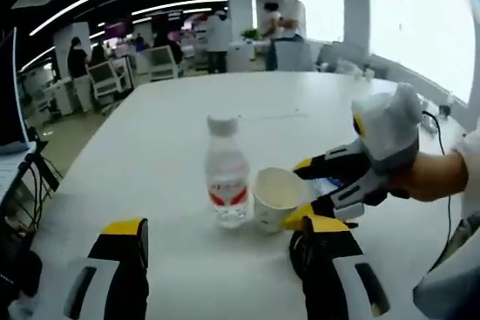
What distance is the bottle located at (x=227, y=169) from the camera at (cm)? Approximately 19.5cm
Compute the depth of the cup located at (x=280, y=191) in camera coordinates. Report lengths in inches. Approximately 9.8in
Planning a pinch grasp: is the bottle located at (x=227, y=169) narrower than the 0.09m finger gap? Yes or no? Yes
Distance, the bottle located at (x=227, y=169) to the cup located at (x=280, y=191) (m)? Approximately 0.104m
